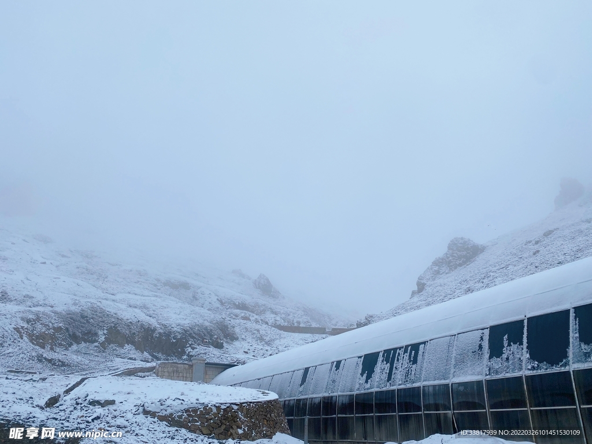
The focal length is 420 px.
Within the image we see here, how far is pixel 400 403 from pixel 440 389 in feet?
8.18

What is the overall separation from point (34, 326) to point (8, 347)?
5.76m

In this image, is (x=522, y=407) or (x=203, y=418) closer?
(x=522, y=407)

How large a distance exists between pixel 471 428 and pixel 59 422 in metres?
15.2

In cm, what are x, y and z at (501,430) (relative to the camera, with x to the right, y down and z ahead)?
(713, 723, 1462)

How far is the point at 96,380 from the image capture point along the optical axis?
22859 mm

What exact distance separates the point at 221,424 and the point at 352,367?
8063 mm

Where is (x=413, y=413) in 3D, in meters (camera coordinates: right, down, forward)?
(5.09, 8.33, 18.30)

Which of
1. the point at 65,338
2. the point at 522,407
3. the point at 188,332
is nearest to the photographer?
the point at 522,407

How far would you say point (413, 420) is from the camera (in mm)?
18219

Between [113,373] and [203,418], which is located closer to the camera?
[203,418]

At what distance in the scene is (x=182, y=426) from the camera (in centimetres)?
1831

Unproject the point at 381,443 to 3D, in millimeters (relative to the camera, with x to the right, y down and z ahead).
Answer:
(3978, 10247, 19516)

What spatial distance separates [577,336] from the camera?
44.3 ft

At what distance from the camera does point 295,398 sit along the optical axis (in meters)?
27.7

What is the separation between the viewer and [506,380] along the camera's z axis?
14.9 meters

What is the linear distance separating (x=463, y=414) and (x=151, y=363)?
145ft

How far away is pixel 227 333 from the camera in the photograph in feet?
242

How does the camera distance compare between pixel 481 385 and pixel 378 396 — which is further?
pixel 378 396

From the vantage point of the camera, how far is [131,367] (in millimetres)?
47188

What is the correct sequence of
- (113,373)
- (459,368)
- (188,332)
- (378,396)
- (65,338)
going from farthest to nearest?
(188,332)
(65,338)
(113,373)
(378,396)
(459,368)

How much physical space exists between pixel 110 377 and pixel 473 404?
19204 mm

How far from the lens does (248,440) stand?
19.9 meters
